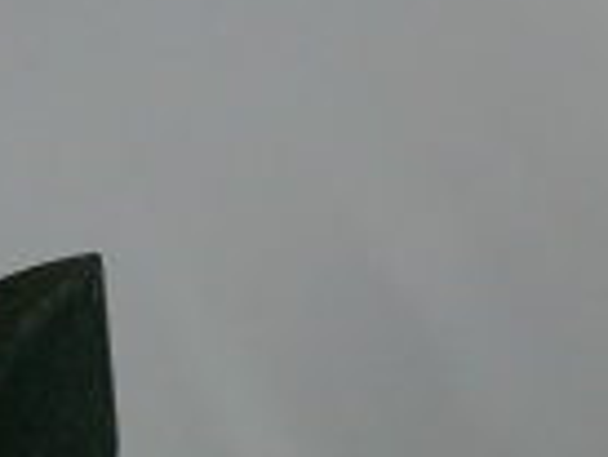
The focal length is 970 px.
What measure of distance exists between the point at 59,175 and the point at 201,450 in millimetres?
78

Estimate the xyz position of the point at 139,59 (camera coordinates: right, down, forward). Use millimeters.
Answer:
(-44, -45, 265)

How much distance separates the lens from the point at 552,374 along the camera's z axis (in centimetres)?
24.2

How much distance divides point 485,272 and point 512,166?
0.04 m

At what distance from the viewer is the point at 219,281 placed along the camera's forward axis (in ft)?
0.78

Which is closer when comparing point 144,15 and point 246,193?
point 246,193

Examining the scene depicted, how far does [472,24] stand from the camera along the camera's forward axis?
29.2 centimetres

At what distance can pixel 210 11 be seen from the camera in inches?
10.90

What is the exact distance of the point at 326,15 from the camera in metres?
0.28

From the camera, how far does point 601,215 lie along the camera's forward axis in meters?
0.27

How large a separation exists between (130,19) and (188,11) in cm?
1.6

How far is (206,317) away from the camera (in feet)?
0.77

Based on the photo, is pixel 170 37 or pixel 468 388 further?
pixel 170 37

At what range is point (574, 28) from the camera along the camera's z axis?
29.9 centimetres

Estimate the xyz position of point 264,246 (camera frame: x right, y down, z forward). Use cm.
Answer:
(-1.0, 0.5, 24.5)

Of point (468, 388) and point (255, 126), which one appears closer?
point (468, 388)

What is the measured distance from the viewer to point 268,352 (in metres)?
0.23

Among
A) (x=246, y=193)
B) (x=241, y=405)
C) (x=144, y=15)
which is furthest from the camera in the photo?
(x=144, y=15)

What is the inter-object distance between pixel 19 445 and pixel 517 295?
0.616 feet

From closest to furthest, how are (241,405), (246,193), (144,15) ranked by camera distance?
(241,405) < (246,193) < (144,15)

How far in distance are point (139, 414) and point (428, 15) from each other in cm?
14.8

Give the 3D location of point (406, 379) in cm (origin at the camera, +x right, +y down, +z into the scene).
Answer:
(2.5, 3.7, 23.4)

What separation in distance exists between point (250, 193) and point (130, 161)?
0.03 m
